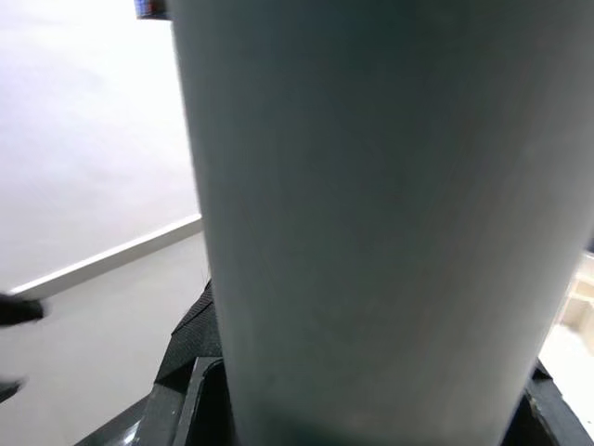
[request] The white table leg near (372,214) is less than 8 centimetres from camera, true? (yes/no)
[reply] yes
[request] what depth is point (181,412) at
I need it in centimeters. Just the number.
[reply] 6.1
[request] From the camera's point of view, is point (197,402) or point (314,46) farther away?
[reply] point (197,402)
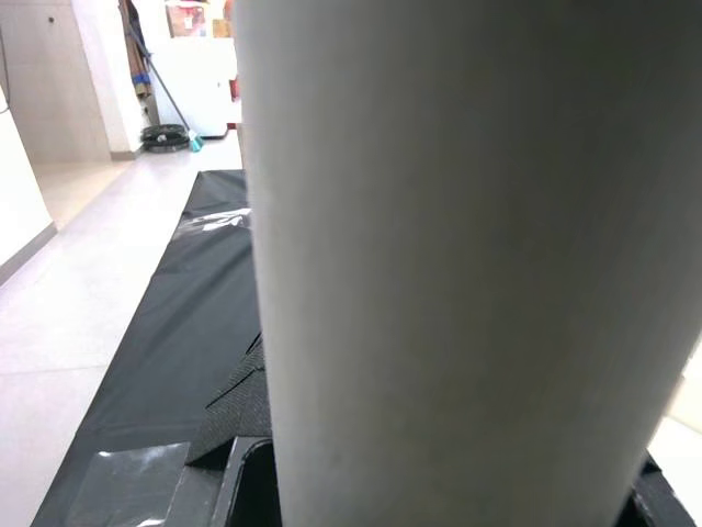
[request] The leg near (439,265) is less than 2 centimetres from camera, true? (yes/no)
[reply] no
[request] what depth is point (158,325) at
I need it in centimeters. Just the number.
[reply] 39.4
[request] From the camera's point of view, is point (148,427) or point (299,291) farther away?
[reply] point (148,427)
